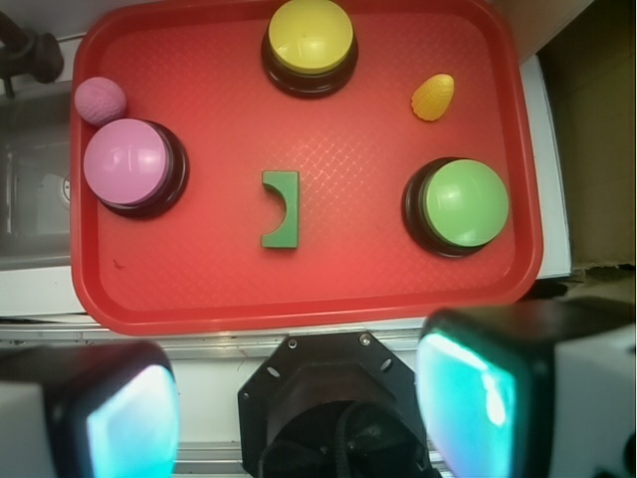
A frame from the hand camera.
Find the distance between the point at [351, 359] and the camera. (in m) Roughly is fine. Measured from the camera, the point at [351, 359] is 0.27 m away.
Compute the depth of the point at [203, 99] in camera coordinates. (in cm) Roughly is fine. The point at [203, 99] sits 30 cm from the camera.
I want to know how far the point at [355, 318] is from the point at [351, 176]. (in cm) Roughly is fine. As the crow flies, the point at [355, 318] to the point at [351, 176] is 13 cm.
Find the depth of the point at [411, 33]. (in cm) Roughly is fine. The point at [411, 33] is at a depth of 31 cm.
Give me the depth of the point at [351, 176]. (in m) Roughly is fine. Seen from the camera, the point at [351, 176] lies at a depth of 0.30 m.
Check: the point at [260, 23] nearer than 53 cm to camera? Yes.
